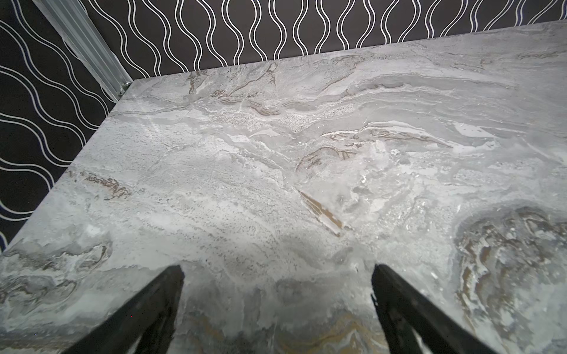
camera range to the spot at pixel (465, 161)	18.7 cm
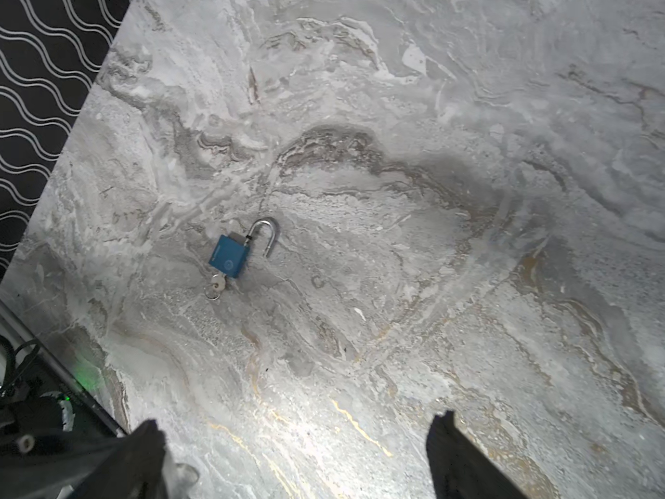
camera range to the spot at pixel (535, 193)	29.4 cm
